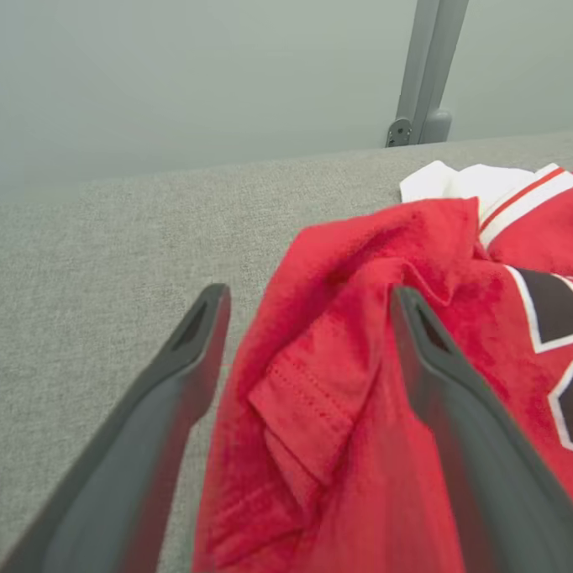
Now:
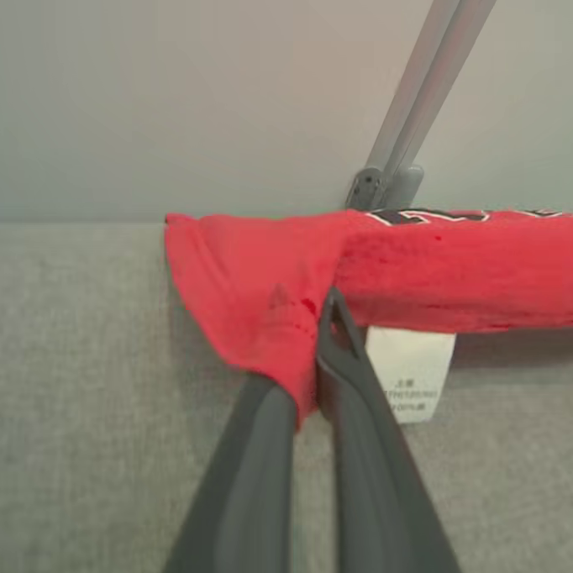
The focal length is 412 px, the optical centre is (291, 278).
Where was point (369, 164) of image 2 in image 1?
[398, 116]
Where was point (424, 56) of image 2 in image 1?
[429, 17]
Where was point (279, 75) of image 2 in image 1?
[309, 60]
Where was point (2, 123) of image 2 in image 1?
[120, 139]
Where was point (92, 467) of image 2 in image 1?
[206, 255]
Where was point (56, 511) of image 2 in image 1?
[192, 268]
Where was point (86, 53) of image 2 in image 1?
[169, 76]
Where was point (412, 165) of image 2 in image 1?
[439, 111]
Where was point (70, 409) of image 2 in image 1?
[193, 238]
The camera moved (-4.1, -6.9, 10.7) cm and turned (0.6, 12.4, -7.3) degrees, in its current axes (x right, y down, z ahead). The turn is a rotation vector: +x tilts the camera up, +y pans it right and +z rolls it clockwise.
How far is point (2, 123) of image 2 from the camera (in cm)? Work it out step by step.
Same point in image 1: (120, 139)
Lens distortion: too large to triangulate
Depth by eye ~ 37.5 cm
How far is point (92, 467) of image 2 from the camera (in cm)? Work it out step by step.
Same point in image 1: (206, 255)
Lens distortion: small
Corrected for the turn = (206, 255) rotated by (-0.6, -12.4, 7.3) degrees = (111, 241)
Disparity in y = 241 - 467 = -226 px
Pixels from centre = 241 - 278 = -37 px
Depth = (focal length * move down - pixels from centre * move ahead) / disparity = (412 * (-6.9) - (-37) * 10.7) / (-226) = (-2842.8 - (-395.9)) / (-226) = -2446.9 / (-226) = 10.8 cm
